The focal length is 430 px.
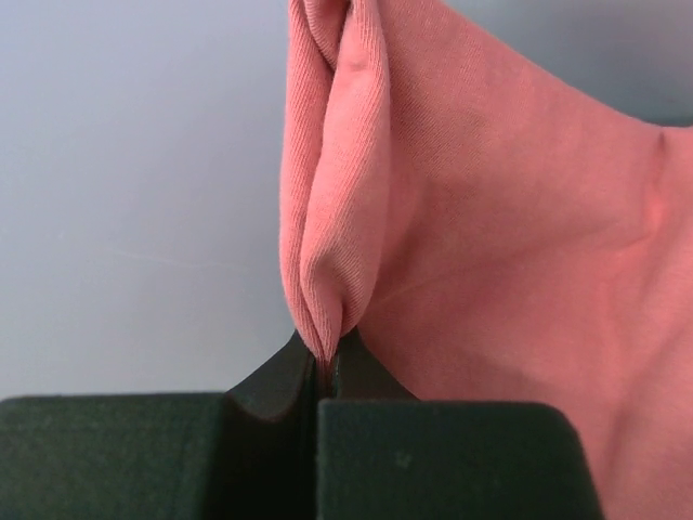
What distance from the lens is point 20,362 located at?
7.45 inches

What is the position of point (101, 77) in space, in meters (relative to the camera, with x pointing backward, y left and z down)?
(-0.175, 0.103, -0.078)

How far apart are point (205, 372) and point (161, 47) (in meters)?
0.169

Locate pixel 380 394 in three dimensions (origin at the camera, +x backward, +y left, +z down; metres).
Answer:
(-0.076, -0.006, 0.023)

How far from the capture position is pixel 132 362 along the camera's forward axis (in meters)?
0.219

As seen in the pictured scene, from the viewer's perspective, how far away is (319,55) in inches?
4.27

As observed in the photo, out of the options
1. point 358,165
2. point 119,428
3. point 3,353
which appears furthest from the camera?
point 3,353

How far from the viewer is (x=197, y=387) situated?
246mm

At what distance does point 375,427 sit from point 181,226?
0.203m

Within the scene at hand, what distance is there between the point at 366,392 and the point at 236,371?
19.9 centimetres

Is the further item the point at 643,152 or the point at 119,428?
the point at 643,152

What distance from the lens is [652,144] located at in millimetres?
169

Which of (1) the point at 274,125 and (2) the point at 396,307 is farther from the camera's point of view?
(1) the point at 274,125

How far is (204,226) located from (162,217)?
0.82 inches

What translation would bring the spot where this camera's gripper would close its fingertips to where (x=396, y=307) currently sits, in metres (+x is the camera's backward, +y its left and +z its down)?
(-0.002, -0.023, -0.004)

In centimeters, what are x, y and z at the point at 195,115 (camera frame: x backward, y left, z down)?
(-20.1, 7.3, -7.1)

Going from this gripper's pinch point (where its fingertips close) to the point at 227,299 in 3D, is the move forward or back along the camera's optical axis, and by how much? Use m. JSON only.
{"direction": "forward", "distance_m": 0.091}

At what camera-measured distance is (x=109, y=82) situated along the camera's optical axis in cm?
17.7

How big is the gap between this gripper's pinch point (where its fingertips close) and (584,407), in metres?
0.104

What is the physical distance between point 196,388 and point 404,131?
19.3 centimetres

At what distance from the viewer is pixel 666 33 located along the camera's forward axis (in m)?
0.157

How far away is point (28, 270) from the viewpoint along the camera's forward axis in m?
0.181

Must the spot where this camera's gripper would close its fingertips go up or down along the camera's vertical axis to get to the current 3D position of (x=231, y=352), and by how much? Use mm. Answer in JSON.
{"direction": "down", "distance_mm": 33}

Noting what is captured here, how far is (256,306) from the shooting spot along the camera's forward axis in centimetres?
25.2

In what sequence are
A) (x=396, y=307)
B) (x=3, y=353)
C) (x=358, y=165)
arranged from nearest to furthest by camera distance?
(x=358, y=165) < (x=396, y=307) < (x=3, y=353)

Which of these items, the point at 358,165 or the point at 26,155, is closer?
the point at 358,165

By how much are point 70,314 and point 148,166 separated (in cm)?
7.8
